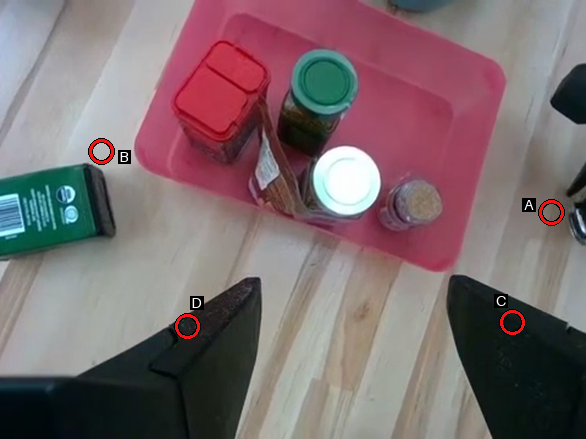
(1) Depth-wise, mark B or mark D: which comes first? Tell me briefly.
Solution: Pretty sure it's mark D.
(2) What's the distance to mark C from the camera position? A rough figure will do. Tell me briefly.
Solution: That's 74 mm.
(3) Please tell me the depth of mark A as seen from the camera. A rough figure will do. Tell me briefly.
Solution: 385 mm.
